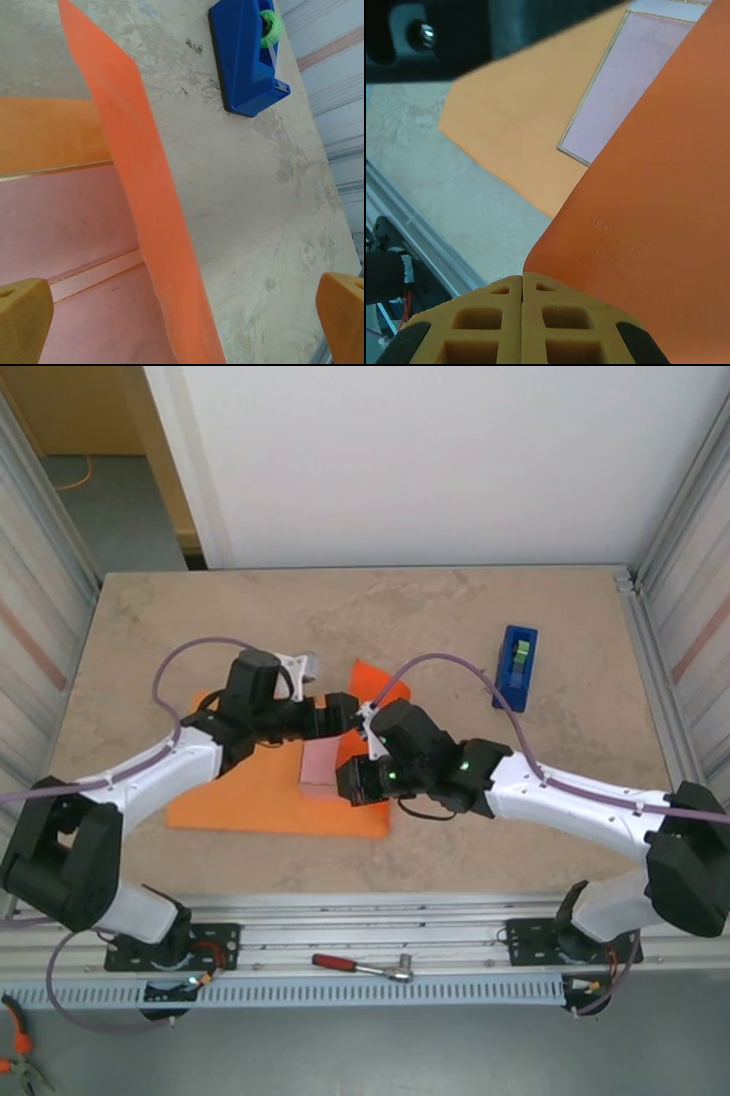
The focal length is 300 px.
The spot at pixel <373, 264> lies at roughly 33 cm from the camera.
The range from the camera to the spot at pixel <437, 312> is 7 cm.
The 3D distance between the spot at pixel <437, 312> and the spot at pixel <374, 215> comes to 46 cm.
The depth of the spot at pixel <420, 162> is 39 cm.
